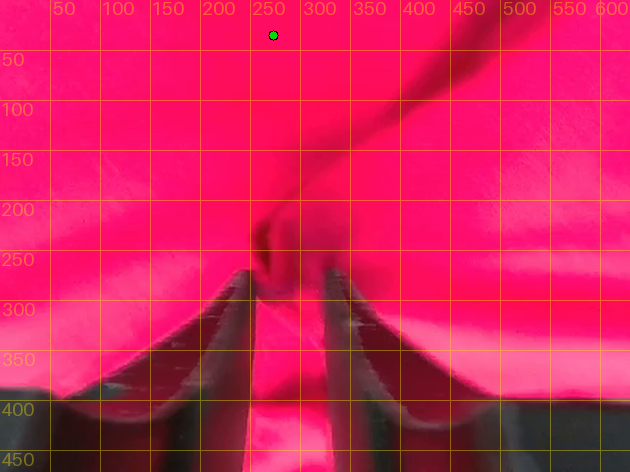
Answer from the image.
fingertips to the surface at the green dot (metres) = 0.06
